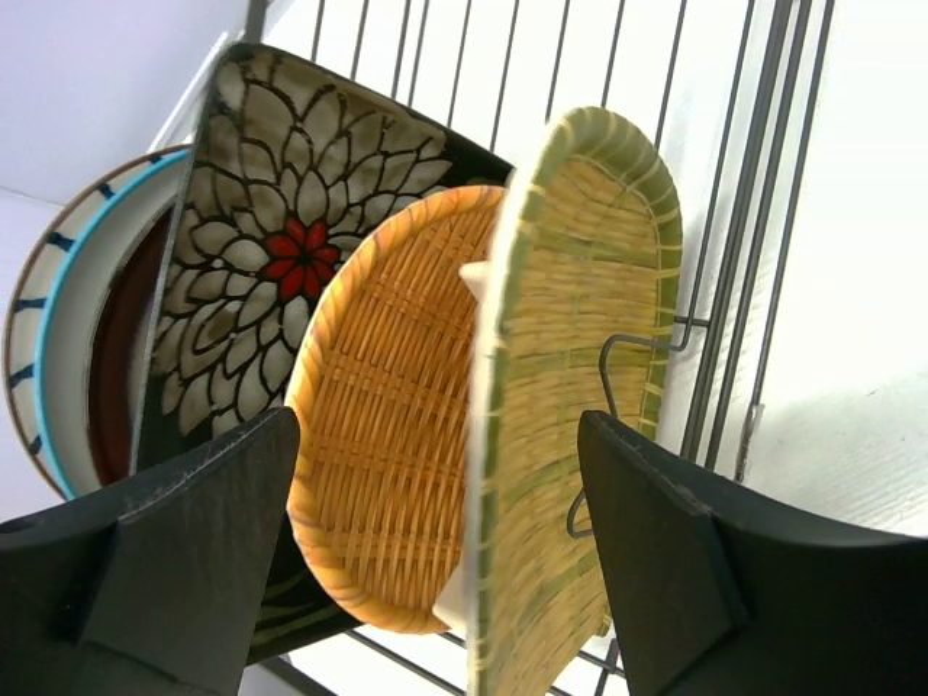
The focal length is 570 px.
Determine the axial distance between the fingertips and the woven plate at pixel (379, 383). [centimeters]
3 cm more.
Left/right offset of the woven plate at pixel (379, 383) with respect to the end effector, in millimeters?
Best guess: 22 mm to the left.
